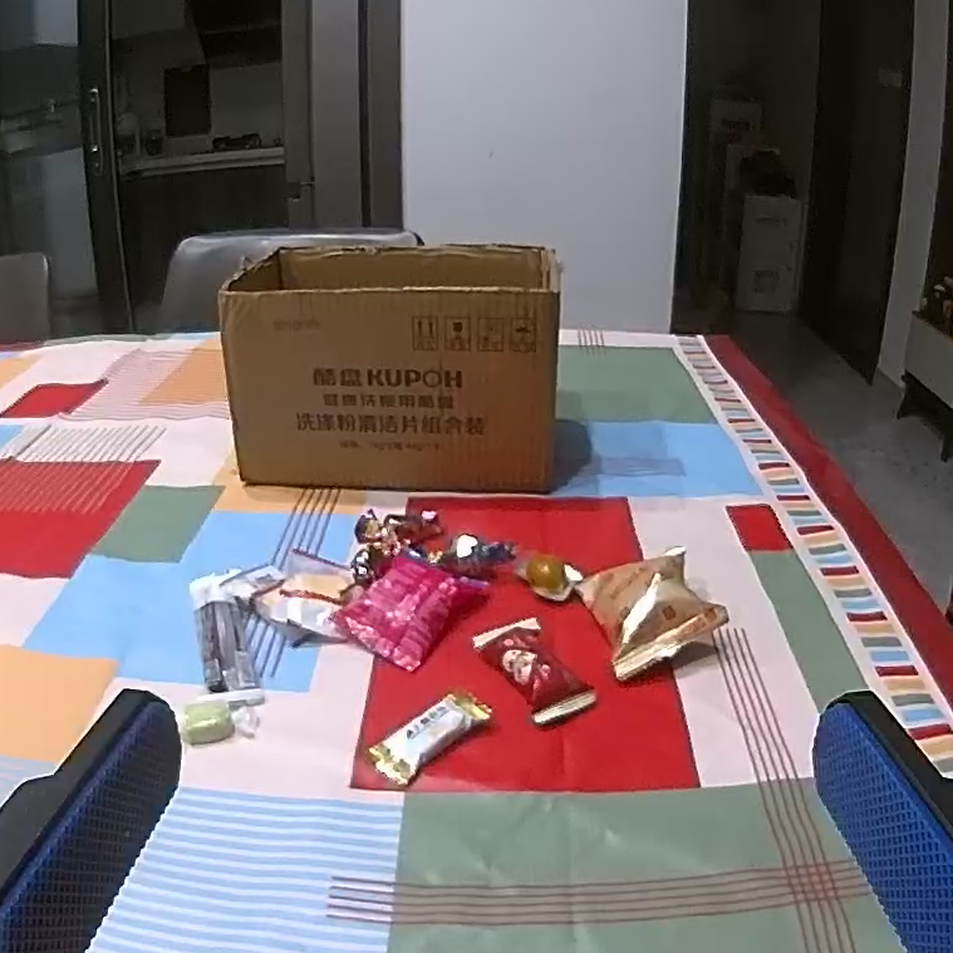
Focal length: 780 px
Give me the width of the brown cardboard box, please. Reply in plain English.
Somewhere near 22.8 centimeters.

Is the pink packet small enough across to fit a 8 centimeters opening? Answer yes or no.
yes

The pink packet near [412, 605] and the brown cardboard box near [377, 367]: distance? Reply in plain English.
It comes to 17.9 centimeters.

